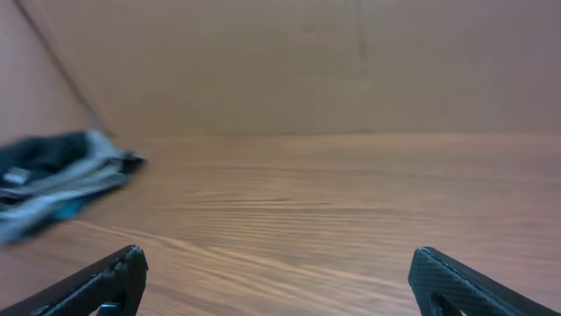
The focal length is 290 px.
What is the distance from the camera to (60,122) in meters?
0.90

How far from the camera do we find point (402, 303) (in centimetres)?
26.9

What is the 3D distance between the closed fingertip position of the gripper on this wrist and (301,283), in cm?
24.1

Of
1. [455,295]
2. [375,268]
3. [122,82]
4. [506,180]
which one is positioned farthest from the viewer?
[122,82]

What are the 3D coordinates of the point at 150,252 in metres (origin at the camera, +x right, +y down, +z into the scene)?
(-0.182, 0.136, 0.404)

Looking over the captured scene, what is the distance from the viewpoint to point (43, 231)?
50.8 cm

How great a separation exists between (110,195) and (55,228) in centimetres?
10.8

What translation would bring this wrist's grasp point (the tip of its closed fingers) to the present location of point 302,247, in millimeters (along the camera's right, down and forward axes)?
(31, 79, 263)

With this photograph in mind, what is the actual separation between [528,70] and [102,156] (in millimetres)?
786

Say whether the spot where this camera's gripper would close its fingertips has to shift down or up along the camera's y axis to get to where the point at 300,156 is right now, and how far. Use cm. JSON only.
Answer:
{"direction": "up", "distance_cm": 3.5}

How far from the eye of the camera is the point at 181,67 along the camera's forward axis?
0.71 metres

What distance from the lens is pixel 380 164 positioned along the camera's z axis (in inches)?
19.45

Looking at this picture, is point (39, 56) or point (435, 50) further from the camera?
point (39, 56)

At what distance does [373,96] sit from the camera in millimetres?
572

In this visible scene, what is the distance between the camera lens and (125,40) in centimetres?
73.1

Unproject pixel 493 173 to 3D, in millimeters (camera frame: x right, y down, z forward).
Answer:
(317, 24, 413)

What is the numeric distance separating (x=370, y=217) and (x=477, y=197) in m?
0.14

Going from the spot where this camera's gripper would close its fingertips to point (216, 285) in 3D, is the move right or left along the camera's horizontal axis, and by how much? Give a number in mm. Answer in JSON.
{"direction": "left", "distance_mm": 71}

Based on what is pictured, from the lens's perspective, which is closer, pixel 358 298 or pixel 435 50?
pixel 358 298

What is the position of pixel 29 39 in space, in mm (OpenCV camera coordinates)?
(-728, -344, 825)

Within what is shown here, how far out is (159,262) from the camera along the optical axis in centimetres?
38.2

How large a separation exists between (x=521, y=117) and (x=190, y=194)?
0.61 m

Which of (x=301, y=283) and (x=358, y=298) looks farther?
(x=301, y=283)

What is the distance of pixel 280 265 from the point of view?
0.34m

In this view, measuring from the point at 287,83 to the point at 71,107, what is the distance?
0.77 meters

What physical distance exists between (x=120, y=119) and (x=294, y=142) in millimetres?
609

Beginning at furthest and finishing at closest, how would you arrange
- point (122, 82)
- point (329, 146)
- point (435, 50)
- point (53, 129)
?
point (53, 129)
point (122, 82)
point (329, 146)
point (435, 50)
